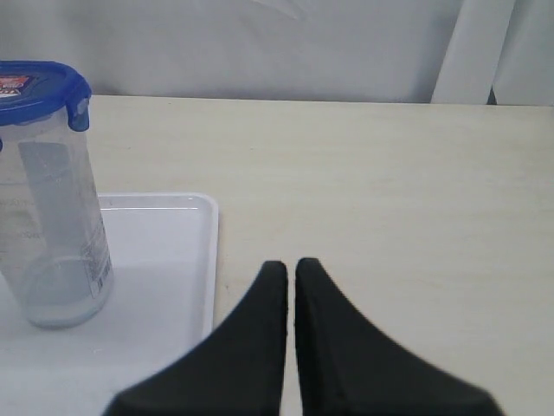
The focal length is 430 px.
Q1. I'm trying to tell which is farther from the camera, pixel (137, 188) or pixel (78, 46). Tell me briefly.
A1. Pixel (78, 46) lies farther out.

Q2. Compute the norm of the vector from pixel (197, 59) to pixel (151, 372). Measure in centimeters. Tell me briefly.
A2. Around 50.7 cm, point to point.

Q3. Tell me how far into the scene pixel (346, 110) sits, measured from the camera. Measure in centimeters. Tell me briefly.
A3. Approximately 68.4 cm.

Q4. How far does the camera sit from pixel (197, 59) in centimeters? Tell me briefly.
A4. I'd estimate 67.8 cm.

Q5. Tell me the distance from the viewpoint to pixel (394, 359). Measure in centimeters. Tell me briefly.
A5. Maybe 6.7 cm.

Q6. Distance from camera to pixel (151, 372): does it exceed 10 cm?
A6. yes

